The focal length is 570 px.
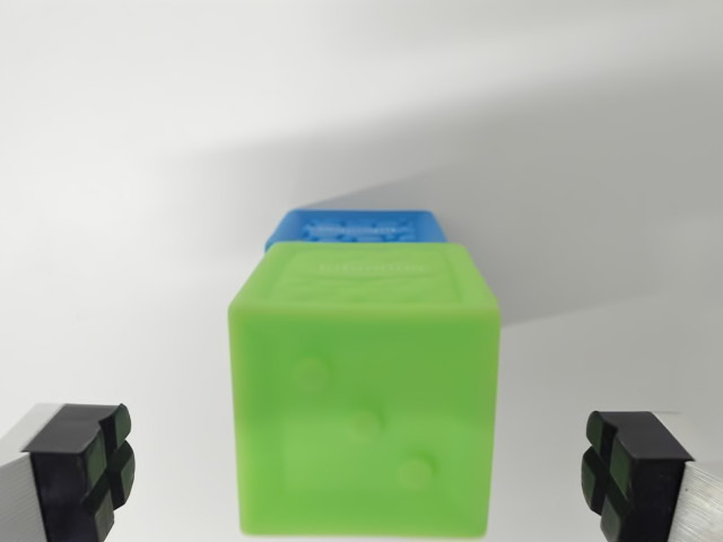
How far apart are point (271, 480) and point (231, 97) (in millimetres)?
133

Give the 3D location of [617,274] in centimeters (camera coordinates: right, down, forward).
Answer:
(9.3, 0.1, 21.7)

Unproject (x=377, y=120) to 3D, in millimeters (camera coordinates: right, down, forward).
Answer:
(3, -54, 201)

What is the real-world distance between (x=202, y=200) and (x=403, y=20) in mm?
94

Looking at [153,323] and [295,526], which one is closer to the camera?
[295,526]

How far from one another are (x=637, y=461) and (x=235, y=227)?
15.9 cm

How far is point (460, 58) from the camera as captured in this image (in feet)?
0.641

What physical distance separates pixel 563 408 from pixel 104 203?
7.62 inches

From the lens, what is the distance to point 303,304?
11.3 cm

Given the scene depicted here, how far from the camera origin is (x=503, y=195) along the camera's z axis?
0.209 m

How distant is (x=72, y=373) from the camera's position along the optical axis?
8.98 inches

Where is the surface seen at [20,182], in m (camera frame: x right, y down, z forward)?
(-0.125, -0.032, 0.207)

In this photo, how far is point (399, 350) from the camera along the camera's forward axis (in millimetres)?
112

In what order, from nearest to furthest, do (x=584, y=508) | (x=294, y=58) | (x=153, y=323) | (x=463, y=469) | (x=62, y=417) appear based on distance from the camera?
1. (x=62, y=417)
2. (x=463, y=469)
3. (x=294, y=58)
4. (x=153, y=323)
5. (x=584, y=508)

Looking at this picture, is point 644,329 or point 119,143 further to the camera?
point 644,329

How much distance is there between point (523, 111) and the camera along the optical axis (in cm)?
20.0

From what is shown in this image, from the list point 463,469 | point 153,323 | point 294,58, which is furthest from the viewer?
point 153,323

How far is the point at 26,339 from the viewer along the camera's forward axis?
0.734ft

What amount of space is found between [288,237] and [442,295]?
70 mm

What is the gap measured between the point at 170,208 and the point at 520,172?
128mm

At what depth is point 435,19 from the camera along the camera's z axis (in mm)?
192

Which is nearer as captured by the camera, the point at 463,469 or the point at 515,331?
the point at 463,469

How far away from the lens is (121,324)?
0.222 m
